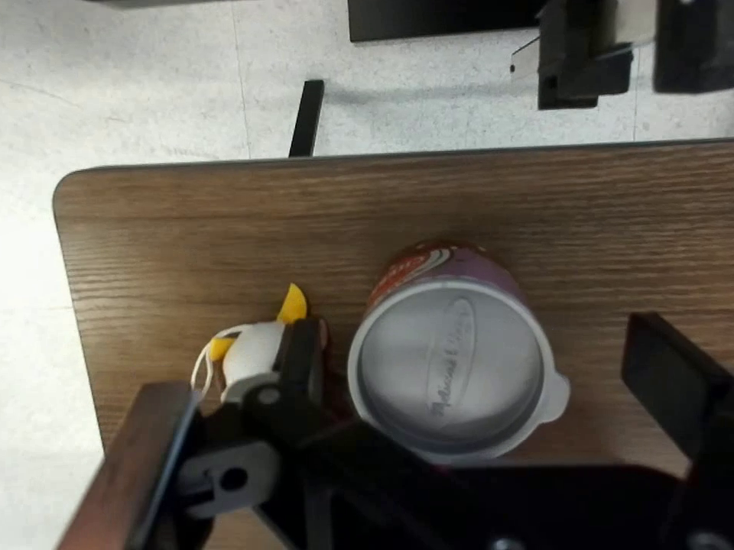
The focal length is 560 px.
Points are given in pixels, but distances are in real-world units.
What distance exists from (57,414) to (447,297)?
1.217 m

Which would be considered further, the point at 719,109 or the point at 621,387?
the point at 719,109

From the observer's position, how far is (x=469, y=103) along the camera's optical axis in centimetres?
89.7

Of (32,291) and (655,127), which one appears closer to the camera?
(655,127)

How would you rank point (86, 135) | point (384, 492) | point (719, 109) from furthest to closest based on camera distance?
1. point (86, 135)
2. point (719, 109)
3. point (384, 492)

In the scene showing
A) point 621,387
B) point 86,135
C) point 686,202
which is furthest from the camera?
point 86,135

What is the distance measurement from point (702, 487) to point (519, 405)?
0.099 m

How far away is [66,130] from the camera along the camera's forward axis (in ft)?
3.234

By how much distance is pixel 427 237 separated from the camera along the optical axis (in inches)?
9.18

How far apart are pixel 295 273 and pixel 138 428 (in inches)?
5.75

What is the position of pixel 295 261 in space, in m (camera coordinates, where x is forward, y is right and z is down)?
(0.244, -0.031, -0.006)

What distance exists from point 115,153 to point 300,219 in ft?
2.877

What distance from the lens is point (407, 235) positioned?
0.767 feet

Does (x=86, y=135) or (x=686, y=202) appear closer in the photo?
(x=686, y=202)

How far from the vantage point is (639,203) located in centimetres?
21.9

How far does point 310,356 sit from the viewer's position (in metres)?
0.133

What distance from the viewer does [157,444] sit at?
9.8cm

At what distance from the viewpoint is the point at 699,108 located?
85.2 centimetres

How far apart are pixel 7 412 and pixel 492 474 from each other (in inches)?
53.12

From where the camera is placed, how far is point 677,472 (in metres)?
0.251

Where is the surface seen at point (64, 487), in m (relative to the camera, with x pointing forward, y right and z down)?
(1.211, -0.643, 0.454)

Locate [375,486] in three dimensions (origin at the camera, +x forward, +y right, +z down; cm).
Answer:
(8.1, 0.1, 3.1)

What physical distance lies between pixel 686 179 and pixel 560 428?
0.119 meters
